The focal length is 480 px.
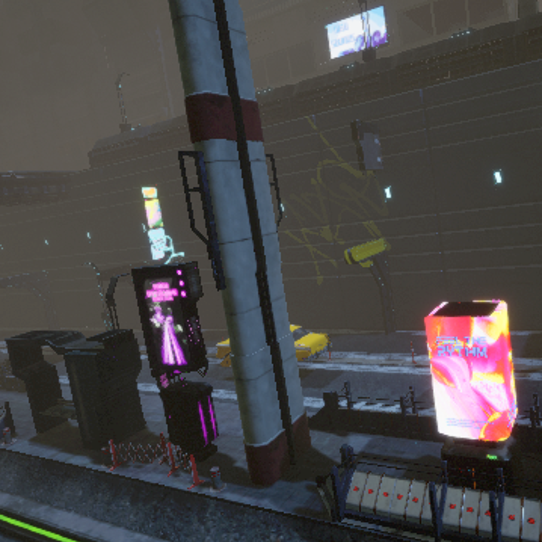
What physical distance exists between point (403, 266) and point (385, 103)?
323 inches

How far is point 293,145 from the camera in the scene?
2662 centimetres

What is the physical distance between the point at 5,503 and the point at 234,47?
15005 mm

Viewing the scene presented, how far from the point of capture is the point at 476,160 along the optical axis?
69.5 feet

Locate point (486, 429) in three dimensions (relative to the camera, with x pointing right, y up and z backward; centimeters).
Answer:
(548, -400, -1164)

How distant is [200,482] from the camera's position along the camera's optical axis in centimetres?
1409

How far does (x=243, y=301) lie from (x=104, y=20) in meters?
48.8

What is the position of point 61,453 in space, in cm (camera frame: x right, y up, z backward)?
(-703, -624, -1809)

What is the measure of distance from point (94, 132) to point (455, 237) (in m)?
48.8

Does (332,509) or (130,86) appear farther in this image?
(130,86)

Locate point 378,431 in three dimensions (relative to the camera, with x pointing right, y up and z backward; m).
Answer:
(3.34, -4.88, -14.60)

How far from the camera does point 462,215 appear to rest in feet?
71.6

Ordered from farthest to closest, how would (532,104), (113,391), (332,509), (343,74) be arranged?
(343,74) → (532,104) → (113,391) → (332,509)

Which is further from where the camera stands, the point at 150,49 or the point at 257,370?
the point at 150,49

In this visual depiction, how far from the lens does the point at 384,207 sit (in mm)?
24373

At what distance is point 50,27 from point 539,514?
6286 cm

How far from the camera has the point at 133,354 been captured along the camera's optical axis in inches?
708

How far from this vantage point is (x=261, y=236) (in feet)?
43.5

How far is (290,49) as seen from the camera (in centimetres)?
4245

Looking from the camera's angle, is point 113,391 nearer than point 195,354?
No

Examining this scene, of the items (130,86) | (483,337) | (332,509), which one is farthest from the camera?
(130,86)

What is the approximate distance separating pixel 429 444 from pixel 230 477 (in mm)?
5719

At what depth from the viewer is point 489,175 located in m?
20.9
